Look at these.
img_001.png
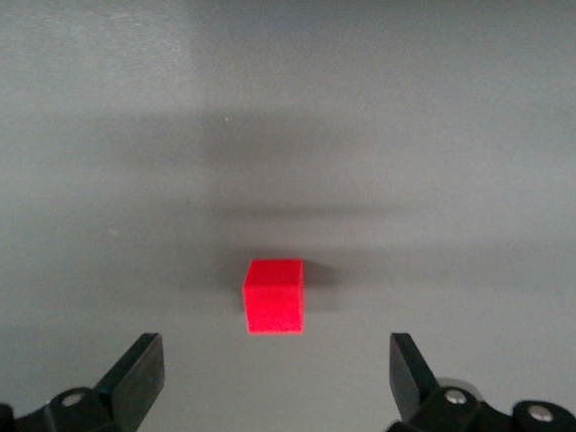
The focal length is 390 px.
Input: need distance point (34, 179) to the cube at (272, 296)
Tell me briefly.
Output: Estimated: 0.177 metres.
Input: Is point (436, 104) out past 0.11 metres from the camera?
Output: Yes.
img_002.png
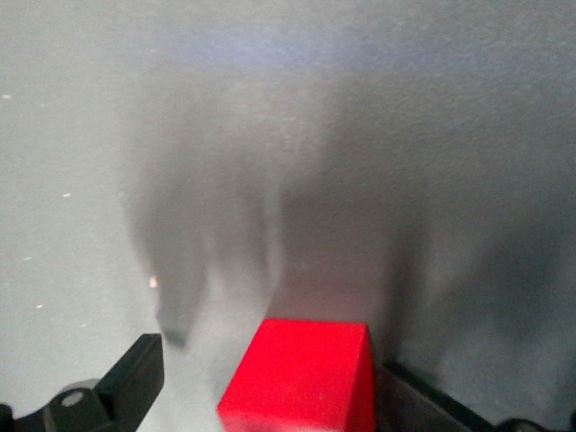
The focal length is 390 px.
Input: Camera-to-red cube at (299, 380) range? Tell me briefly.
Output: 0.105 metres.
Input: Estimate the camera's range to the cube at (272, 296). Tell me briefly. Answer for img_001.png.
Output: 0.240 metres from the camera.
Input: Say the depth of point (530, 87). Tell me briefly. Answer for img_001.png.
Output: Depth: 0.219 metres.
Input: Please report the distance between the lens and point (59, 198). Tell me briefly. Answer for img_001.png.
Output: Roughly 0.263 metres.
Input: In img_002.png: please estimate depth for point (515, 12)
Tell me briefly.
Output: About 0.073 metres.
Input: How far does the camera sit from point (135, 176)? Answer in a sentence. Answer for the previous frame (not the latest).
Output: It's 0.254 metres away.
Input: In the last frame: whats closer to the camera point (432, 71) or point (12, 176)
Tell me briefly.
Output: Looks like point (432, 71).
